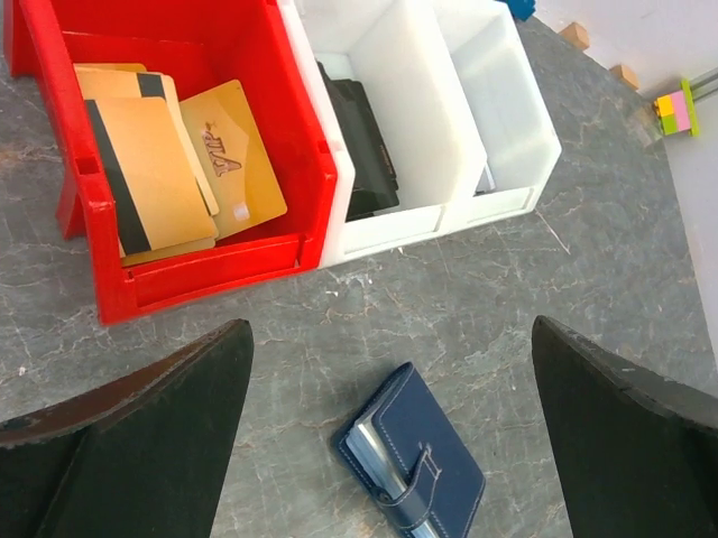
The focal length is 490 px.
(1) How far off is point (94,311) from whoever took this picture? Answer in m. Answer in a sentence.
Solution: Point (94,311) is at a depth of 0.254 m.
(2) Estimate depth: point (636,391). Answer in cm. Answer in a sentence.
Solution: Looking through the camera, point (636,391) is about 8.3 cm away.
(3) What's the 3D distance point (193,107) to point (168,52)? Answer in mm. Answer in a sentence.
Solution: The straight-line distance between point (193,107) and point (168,52) is 50 mm.
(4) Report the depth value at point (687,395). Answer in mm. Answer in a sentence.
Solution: From the viewpoint of this photo, point (687,395) is 82 mm away.
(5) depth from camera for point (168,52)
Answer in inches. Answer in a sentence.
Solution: Seen from the camera, point (168,52) lies at a depth of 12.3 in.
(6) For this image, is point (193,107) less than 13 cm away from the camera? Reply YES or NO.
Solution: NO
